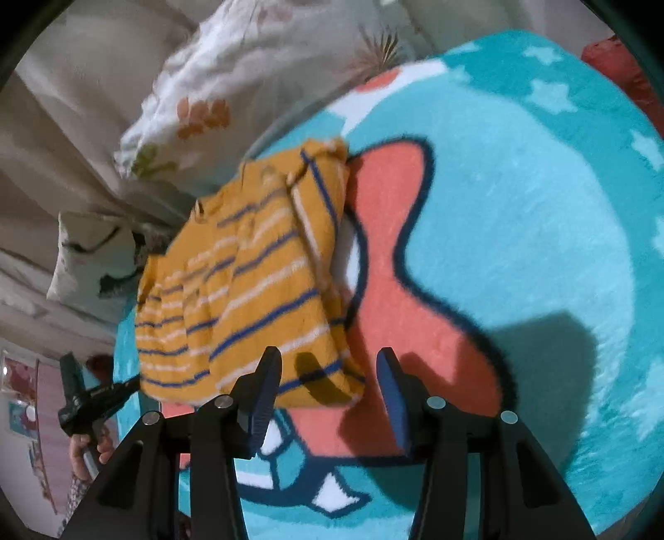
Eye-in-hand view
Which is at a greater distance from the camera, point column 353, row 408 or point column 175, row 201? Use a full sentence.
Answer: Depth comparison of point column 353, row 408 and point column 175, row 201: the farther is point column 175, row 201.
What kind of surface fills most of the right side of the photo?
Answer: It is a soft, fuzzy blanket with a bold cartoon-like print.
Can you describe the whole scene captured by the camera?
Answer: A striped mustard piece of clothing lies folded on a turquoise blanket with a coral design outlined in dark blue. Pillows and pale draped fabric are behind it, and dark gripper fingers reach in from the bottom. At the lower left, a hand holds another dark gripper-like device.
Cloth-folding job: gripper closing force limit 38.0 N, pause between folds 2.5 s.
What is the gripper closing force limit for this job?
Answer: The gripper closing force limit is 38.0 N.
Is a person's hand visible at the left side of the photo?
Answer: Yes, at the lower left.
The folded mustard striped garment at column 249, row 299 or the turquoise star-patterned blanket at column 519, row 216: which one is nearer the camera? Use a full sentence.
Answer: Of the folded mustard striped garment at column 249, row 299 and the turquoise star-patterned blanket at column 519, row 216, the lower depth value goes to the turquoise star-patterned blanket.
